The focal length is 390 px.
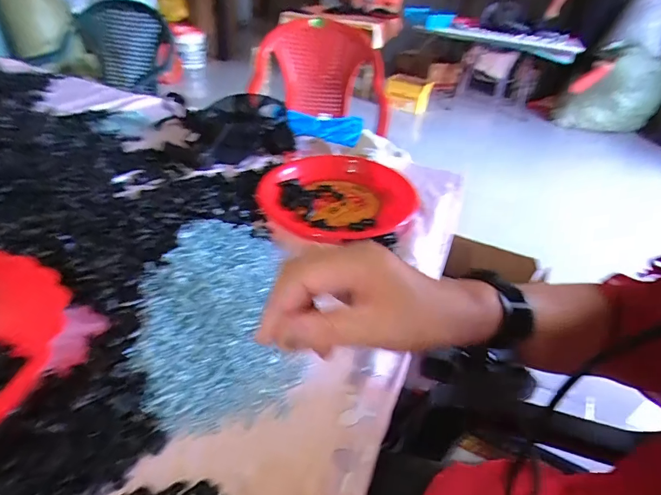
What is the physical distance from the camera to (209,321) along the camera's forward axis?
42.2cm

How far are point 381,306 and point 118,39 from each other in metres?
1.736

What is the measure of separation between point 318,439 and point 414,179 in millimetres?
631

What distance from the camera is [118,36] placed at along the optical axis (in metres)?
1.497

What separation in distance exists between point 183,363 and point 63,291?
0.449 feet

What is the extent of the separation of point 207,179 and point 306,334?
54.3 cm

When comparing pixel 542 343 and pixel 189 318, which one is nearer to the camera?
pixel 542 343

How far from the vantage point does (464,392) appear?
462 mm

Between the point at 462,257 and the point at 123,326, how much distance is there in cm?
94.1

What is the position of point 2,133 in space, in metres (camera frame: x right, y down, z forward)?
(-0.517, -0.181, 0.620)

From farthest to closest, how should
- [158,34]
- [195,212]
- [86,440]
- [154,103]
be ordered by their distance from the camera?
[158,34] → [154,103] → [195,212] → [86,440]

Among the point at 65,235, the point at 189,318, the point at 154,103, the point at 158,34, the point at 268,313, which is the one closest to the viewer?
the point at 268,313

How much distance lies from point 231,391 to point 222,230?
246 millimetres

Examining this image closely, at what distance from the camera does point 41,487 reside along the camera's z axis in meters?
0.291

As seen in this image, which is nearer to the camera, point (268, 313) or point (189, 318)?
point (268, 313)

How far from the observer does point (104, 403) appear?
341 mm

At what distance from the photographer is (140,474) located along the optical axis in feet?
1.034

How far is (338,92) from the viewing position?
152.8 cm

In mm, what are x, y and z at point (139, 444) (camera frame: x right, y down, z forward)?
(-158, 163, 325)

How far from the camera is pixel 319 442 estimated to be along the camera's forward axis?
350 mm

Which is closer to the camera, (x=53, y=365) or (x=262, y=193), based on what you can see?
(x=53, y=365)

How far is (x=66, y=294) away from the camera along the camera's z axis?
38.3cm

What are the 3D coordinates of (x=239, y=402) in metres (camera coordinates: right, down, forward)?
(-0.085, 0.145, 0.368)
